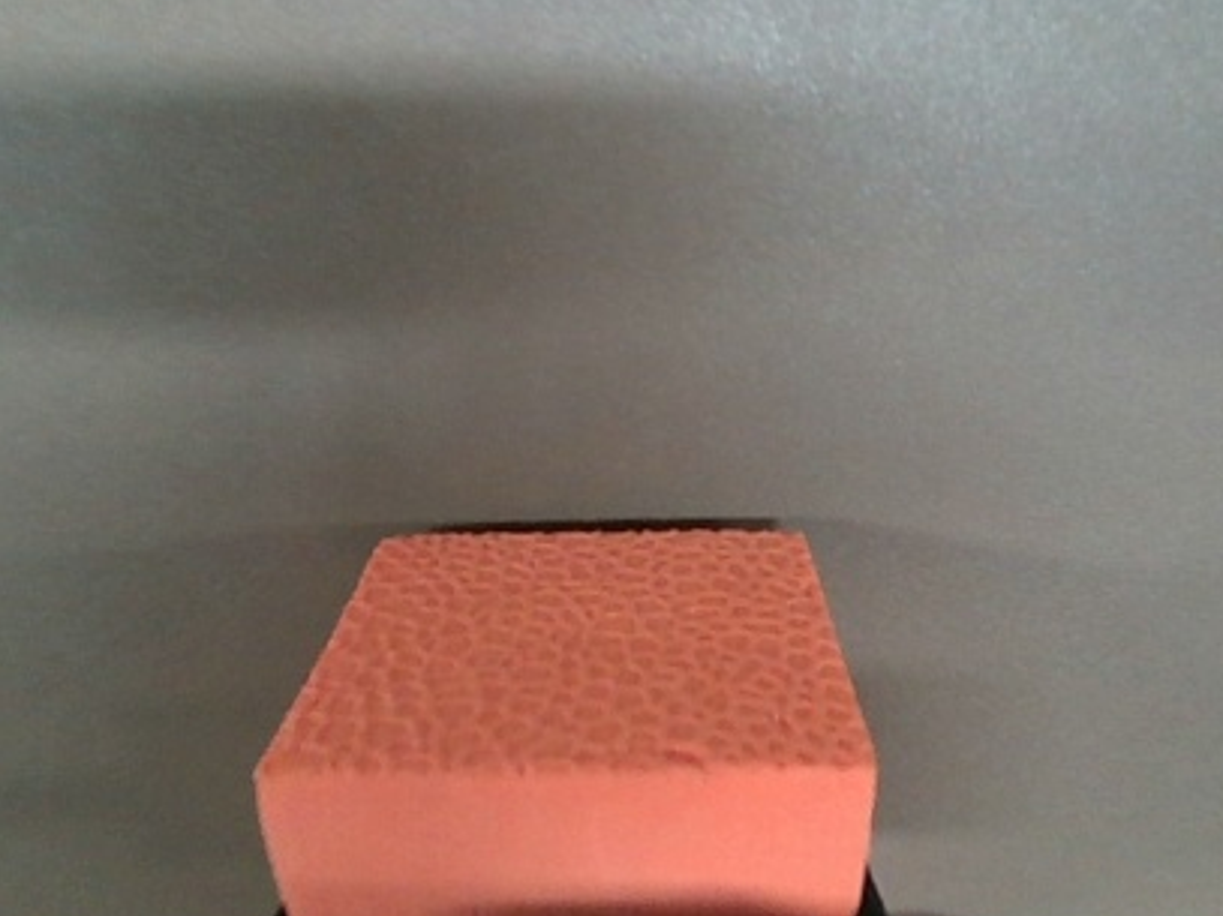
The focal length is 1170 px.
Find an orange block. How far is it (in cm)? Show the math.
Pixel: (563, 779)
Opposite edges: (265, 839), (866, 839)
Size in the image = 866 - 265 = 601 px
Actual size ~ 6.2 cm
Depth = focal length * actual size / size in the image = 1170 * 6.2 / 601 = 12.1 cm
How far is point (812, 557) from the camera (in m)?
0.17
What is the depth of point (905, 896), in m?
0.19
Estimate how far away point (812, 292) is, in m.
0.16
